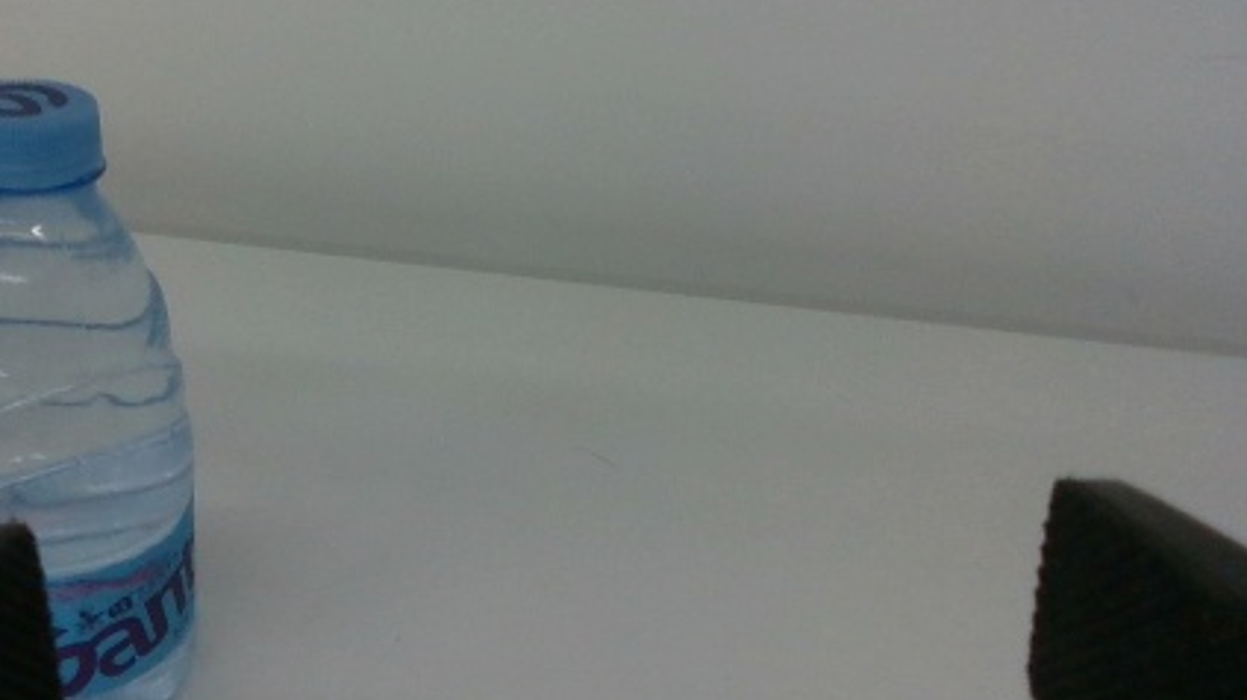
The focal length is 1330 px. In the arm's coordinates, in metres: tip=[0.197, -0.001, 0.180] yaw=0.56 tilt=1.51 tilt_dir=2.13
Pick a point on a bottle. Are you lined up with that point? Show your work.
Bottle: pixel (48, 448)
Where the gripper would land if lowered vertically: below the picture
Error right in the picture ≈ -0.095 m
Error up in the picture ≈ 0.155 m
Picture right, in the arm's axes = (cos(yaw), sin(yaw)) = (cos(0.56), sin(0.56)) = (0.847, 0.531)
Picture up, in the arm's axes = (-sin(yaw), cos(yaw)) = (-0.531, 0.847)
Move = error right × picture right + error up × picture up = -0.095 × (0.847, 0.531) + 0.155 × (-0.531, 0.847) = (-0.163, 0.081) m
New position = tip + move = (0.197, -0.001) + (-0.163, 0.081) = (0.034, 0.080) m
Length of the move = √((-0.163)² + 0.081²) = 0.182 m
Lined up (within 0.02 m)? 0.182 ≥ 0.02, so no
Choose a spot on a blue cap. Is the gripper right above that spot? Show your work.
Blue cap: pixel (22, 145)
Where the gripper would land if lowered vertically: below the picture
Error right in the picture ≈ -0.100 m
Error up in the picture ≈ 0.160 m
Picture right, in the arm's axes = (cos(yaw), sin(yaw)) = (cos(0.56), sin(0.56)) = (0.847, 0.531)
Picture up, in the arm's axes = (-sin(yaw), cos(yaw)) = (-0.531, 0.847)
Move = error right × picture right + error up × picture up = -0.100 × (0.847, 0.531) + 0.160 × (-0.531, 0.847) = (-0.170, 0.082) m
New position = tip + move = (0.197, -0.001) + (-0.170, 0.082) = (0.027, 0.081) m
Length of the move = √((-0.170)² + 0.082²) = 0.189 m
Lined up (within 0.02 m)? 0.189 ≥ 0.02, so no
